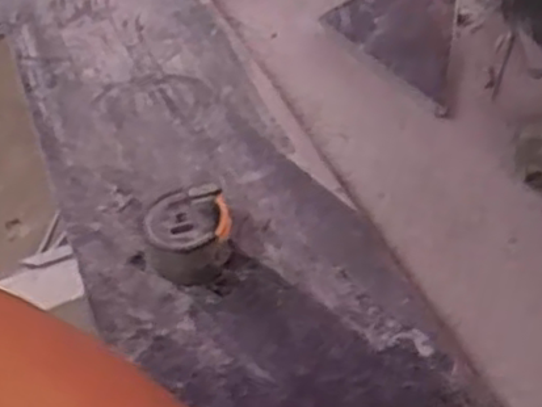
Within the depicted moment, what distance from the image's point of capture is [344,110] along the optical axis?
0.848m

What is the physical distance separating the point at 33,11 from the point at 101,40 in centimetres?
14.3

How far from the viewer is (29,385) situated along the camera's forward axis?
0.348 m

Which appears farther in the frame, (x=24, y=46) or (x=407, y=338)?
(x=24, y=46)

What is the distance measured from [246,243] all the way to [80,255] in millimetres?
133

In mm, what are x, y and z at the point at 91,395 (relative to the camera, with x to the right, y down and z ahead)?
(-76, 81, 356)

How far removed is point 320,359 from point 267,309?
62mm

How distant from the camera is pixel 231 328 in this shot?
0.601 m

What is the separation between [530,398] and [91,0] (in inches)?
27.32

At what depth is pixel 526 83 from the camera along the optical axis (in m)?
0.806

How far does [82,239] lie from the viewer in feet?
2.273

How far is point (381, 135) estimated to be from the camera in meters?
0.811

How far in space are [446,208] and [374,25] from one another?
27.0 cm

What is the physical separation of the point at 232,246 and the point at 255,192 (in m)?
0.076

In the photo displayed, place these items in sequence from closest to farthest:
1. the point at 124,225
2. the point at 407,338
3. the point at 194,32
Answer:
the point at 407,338
the point at 124,225
the point at 194,32

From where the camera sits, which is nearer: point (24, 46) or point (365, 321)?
point (365, 321)

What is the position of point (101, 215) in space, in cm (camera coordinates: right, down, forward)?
(-14.2, 1.1, 71.2)

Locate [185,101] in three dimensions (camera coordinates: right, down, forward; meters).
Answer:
(-0.082, -0.099, 0.820)

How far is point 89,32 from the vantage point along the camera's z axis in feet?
3.104

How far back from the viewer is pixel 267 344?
1.926 feet

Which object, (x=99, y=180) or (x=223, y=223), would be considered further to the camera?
(x=99, y=180)

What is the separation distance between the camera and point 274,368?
0.575m

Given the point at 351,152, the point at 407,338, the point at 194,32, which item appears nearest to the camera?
the point at 407,338
